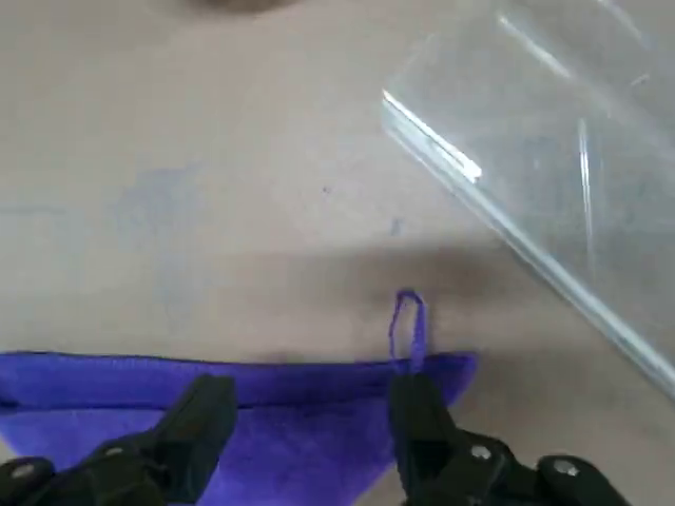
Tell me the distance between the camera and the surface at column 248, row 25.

Measured from the camera, the surface at column 248, row 25 is 19.7 centimetres away.

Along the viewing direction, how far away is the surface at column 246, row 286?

The camera is separated from the surface at column 246, row 286 by 20.7 centimetres.

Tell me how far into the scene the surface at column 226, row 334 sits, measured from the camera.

The surface at column 226, row 334 appears at a camera distance of 21.1 centimetres.

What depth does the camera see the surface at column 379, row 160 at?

The surface at column 379, row 160 is at a depth of 19.0 centimetres.

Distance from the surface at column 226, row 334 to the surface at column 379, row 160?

distance from the surface at column 379, row 160 to the surface at column 226, row 334 is roughly 11.7 centimetres

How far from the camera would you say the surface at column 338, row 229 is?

In this image, the depth of the surface at column 338, row 229 is roughly 19.6 centimetres.

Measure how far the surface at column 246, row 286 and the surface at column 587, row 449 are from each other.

As the crow flies, the surface at column 246, row 286 to the surface at column 587, row 449 is 17.8 centimetres.

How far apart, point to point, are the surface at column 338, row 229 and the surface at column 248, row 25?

From the surface at column 338, row 229 to the surface at column 248, row 25 it is 10.8 centimetres.

